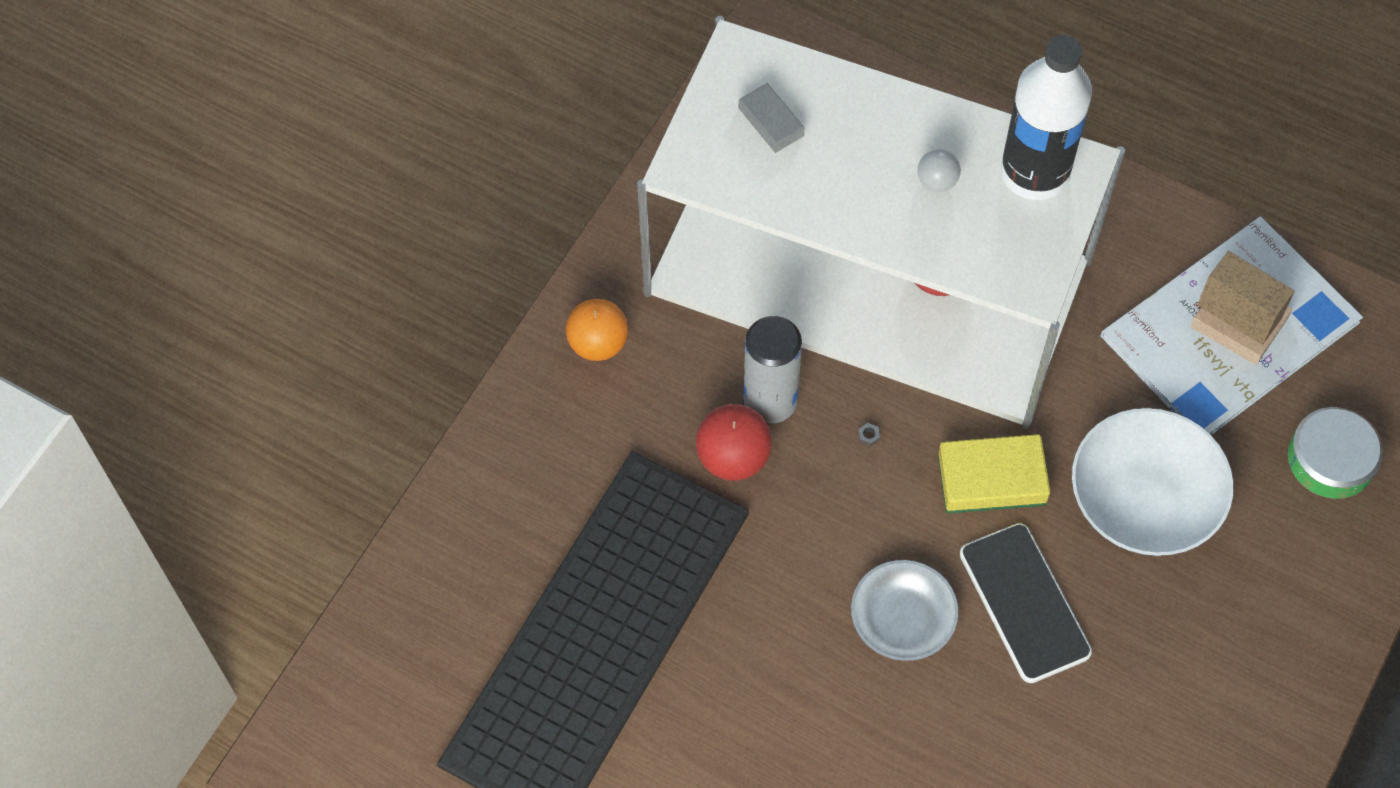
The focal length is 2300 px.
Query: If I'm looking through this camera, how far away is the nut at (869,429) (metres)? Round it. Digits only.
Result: 2.2
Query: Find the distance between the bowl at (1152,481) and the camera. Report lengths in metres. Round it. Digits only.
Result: 2.2
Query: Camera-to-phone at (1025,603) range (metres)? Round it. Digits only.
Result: 2.2
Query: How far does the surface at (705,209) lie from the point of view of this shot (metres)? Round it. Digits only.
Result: 2.1
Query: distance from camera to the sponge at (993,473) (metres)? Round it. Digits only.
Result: 2.2
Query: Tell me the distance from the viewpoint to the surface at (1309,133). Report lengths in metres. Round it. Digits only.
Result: 3.4
